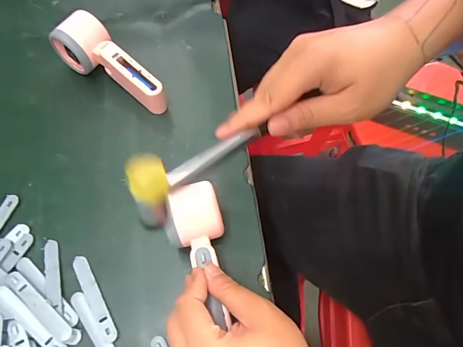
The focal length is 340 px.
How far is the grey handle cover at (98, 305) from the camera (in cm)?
34.4
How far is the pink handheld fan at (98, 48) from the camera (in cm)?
41.9
